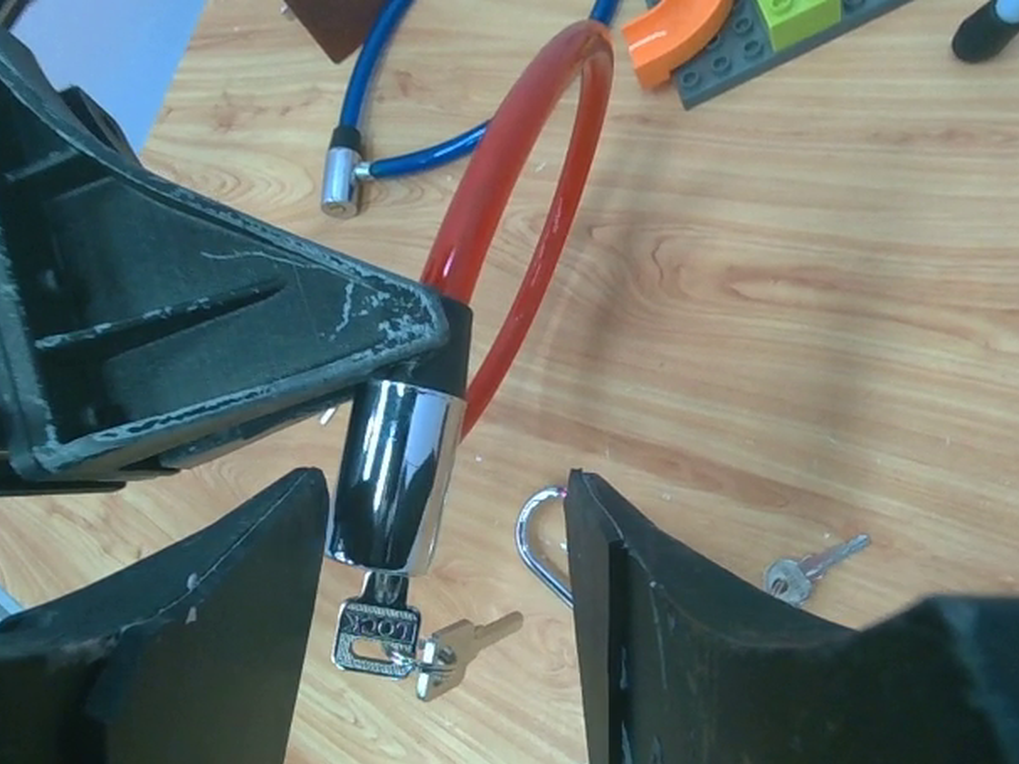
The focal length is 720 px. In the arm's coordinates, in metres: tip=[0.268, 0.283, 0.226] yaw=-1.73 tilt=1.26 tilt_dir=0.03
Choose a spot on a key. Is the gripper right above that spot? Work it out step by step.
Key: pixel (791, 576)
Spot straight below the gripper: (436, 487)
Offset right in the picture ≈ 0.042 m
Offset up in the picture ≈ -0.003 m
Picture right, in the arm's axes = (cos(yaw), sin(yaw)) = (cos(-1.73), sin(-1.73)) = (-0.159, -0.987)
Picture up, in the arm's axes = (-sin(yaw), cos(yaw)) = (0.987, -0.159)
Move = offset right × picture right + offset up × picture up = 0.042 × (-0.159, -0.987) + (-0.003) × (0.987, -0.159) = (-0.010, -0.041) m
Goal = tip + move = (0.268, 0.283) + (-0.010, -0.041) = (0.258, 0.242) m
Length of the move = √((-0.010)² + (-0.041)²) = 0.042 m
Lined up (within 0.02 m)? 0.042 ≥ 0.02, so no
